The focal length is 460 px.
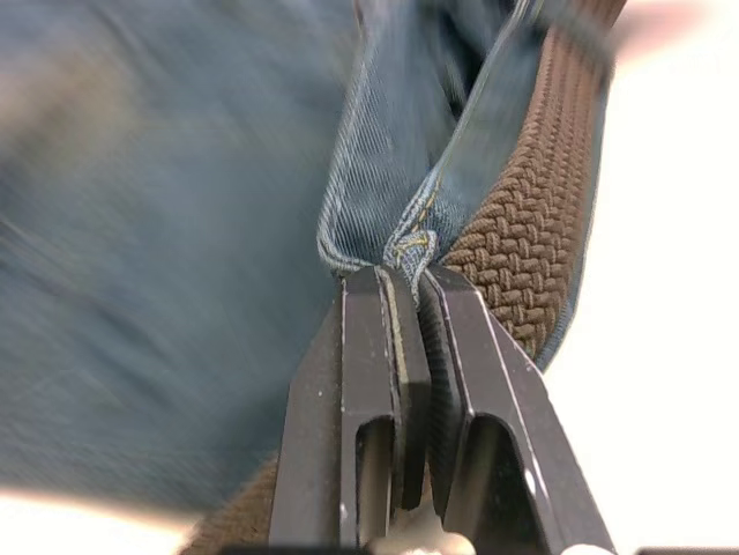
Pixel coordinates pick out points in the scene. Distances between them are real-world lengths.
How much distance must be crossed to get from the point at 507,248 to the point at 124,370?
0.415 ft

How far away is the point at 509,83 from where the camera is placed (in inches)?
5.95

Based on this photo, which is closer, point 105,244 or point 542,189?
point 542,189

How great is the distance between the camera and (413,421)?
0.063 metres

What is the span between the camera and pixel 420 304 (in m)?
0.078

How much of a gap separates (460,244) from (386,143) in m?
0.046

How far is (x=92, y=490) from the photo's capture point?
0.131 m

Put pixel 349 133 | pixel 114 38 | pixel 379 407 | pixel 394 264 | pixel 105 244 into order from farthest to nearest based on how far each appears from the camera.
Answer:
pixel 114 38, pixel 105 244, pixel 349 133, pixel 394 264, pixel 379 407

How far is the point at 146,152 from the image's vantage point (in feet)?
0.654

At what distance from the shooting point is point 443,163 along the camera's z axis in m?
0.124

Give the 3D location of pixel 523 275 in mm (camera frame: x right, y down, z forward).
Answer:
(34, 0, 96)

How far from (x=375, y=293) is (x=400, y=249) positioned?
34 millimetres

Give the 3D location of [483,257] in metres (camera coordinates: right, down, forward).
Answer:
(0.025, -0.004, 0.097)

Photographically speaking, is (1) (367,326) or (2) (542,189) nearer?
(1) (367,326)

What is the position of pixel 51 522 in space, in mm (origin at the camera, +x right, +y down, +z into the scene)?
(-90, 70, 130)

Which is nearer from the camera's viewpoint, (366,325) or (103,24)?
(366,325)

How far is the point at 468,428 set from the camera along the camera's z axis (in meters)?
0.059

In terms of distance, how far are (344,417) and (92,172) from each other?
19.0 cm

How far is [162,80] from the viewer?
21.9cm

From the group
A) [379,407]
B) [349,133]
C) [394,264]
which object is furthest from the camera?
[349,133]

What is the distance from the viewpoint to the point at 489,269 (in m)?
0.096

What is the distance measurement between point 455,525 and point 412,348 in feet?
0.088
